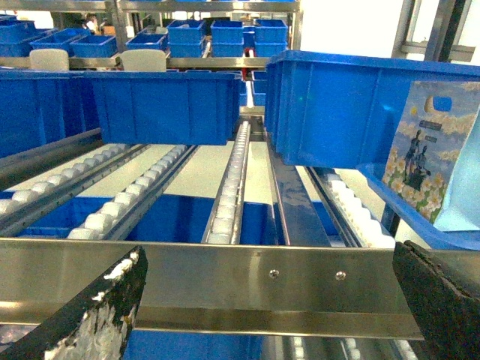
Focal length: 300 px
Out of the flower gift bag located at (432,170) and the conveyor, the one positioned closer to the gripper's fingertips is the conveyor.
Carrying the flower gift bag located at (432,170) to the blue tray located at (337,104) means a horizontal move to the left in the frame.
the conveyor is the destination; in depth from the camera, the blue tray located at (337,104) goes closer
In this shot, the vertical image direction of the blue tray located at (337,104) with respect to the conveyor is up.
